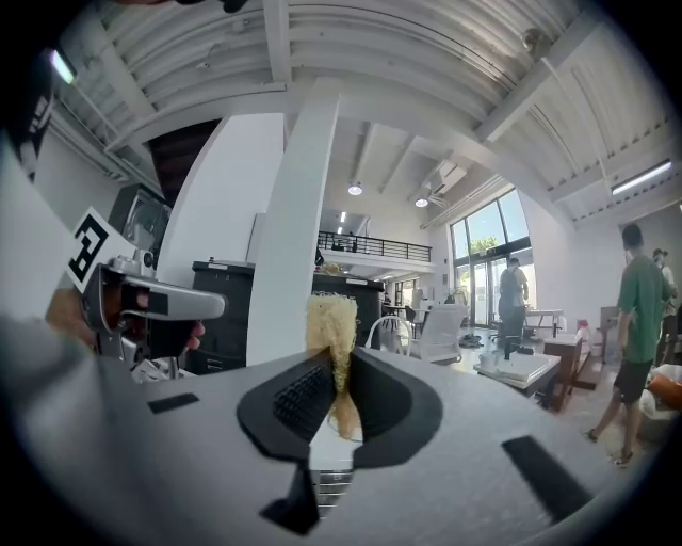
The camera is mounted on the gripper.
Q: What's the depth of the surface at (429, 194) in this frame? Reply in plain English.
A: 5.35 meters, roughly.
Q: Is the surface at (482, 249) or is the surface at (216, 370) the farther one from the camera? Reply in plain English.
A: The surface at (482, 249) sits farther back.
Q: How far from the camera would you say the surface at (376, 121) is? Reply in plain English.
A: About 1.07 meters from the camera.
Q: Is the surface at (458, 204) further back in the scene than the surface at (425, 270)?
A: no
